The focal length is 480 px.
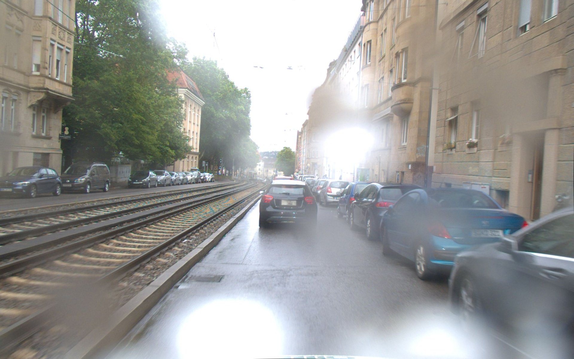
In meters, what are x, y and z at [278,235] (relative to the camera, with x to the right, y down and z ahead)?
(-0.36, 1.51, 12.86)

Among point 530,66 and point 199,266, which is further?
point 530,66

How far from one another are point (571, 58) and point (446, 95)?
889 centimetres

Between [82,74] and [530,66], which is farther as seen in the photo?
[82,74]

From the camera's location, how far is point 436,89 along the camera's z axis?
2483cm

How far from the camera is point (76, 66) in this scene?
38.6 m

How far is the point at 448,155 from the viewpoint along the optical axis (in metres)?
20.2

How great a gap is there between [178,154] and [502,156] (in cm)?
5295

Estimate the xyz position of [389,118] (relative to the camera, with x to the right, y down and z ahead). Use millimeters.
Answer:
(6354, -3604, 31473)

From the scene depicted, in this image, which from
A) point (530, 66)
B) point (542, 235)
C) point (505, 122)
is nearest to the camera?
point (542, 235)

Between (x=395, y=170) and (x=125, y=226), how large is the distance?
19.3 m

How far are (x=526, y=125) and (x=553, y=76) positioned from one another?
1.57 meters

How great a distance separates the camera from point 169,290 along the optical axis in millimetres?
6118

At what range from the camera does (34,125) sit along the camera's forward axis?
31.8 meters

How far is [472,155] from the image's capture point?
17574 millimetres

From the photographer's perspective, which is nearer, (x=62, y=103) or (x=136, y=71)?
(x=62, y=103)

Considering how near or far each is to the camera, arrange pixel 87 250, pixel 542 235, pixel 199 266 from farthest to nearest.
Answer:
pixel 87 250 → pixel 199 266 → pixel 542 235

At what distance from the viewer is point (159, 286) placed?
19.7 ft

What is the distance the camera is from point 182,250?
32.3 feet

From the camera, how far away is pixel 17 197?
2430 centimetres

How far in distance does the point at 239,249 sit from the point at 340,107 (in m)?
51.9

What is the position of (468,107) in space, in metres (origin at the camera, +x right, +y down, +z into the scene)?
(6.69, -2.49, 18.29)

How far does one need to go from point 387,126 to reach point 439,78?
27.1 feet
